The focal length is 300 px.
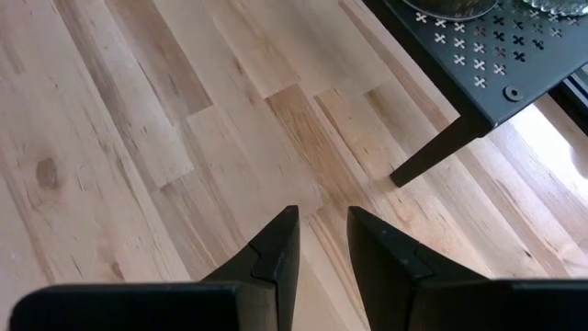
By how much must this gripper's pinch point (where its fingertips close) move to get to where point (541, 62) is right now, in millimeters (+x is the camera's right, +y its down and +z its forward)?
(123, -76, 54)

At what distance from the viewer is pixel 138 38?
11.98 inches

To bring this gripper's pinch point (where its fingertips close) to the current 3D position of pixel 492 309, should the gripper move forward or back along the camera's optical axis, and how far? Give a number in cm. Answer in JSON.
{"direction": "back", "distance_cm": 7.1}

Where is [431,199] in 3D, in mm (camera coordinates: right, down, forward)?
(123, 31, 279)

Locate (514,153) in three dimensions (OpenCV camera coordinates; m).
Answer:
(0.218, -0.014, 0.300)

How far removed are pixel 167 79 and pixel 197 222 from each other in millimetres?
146

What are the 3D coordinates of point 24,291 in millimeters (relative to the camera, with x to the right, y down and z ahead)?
(-214, 96, 229)

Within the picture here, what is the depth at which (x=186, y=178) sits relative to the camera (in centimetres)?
26.5

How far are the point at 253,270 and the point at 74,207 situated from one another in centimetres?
26.3

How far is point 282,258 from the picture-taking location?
0.066 m

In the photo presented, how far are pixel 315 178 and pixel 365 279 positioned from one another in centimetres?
19.1

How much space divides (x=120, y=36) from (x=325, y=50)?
0.213 metres

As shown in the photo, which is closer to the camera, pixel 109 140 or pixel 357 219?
pixel 357 219

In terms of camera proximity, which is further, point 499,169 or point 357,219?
point 499,169

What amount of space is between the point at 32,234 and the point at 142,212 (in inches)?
3.42

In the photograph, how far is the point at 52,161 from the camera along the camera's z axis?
26.0cm

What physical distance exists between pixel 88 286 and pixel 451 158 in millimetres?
312

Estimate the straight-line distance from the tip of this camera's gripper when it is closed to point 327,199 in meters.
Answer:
0.163

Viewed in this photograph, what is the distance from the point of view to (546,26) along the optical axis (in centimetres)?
17.2

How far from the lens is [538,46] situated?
0.548 ft

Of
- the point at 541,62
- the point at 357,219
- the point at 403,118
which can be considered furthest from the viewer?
the point at 403,118

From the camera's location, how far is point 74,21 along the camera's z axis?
30.4 centimetres

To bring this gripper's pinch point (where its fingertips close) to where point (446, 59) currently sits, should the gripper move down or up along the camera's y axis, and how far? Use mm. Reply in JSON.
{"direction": "up", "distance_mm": 76}

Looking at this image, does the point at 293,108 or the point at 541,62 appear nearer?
the point at 541,62

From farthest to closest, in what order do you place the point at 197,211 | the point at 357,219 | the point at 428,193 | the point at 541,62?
1. the point at 428,193
2. the point at 197,211
3. the point at 541,62
4. the point at 357,219

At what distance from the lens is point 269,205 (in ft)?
0.869

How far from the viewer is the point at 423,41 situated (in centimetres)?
16.1
